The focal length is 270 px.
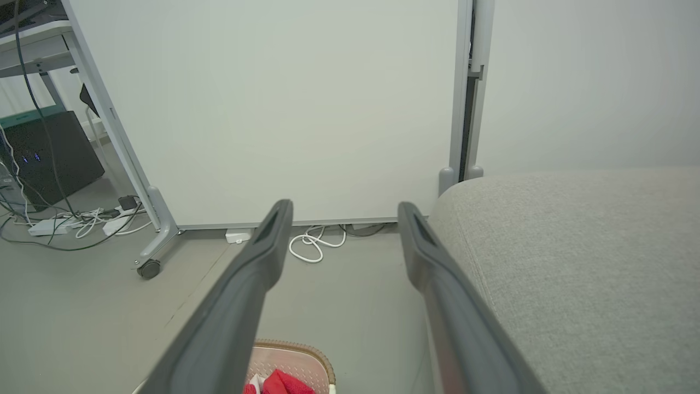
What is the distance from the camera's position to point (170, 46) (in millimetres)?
658

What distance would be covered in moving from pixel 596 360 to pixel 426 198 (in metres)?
0.637

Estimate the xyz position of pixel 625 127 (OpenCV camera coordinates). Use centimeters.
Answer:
(69.8, -17.3, 63.1)

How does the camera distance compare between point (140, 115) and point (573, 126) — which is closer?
point (573, 126)

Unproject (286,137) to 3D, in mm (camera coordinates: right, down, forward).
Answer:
(-171, -164, 750)

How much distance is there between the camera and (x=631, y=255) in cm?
24.1

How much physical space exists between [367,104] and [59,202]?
193.3 centimetres

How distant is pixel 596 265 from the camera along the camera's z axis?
0.793 ft

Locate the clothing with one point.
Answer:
[281, 382]

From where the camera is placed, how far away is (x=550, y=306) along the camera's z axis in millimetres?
224

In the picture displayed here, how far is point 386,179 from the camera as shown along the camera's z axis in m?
0.784

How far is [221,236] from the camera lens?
0.997 meters

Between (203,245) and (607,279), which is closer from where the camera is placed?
(607,279)

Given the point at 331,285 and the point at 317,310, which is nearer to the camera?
the point at 317,310

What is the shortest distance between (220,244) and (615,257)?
1020 millimetres

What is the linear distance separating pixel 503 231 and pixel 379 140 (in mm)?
463

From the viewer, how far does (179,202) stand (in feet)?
2.964

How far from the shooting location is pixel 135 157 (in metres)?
0.834
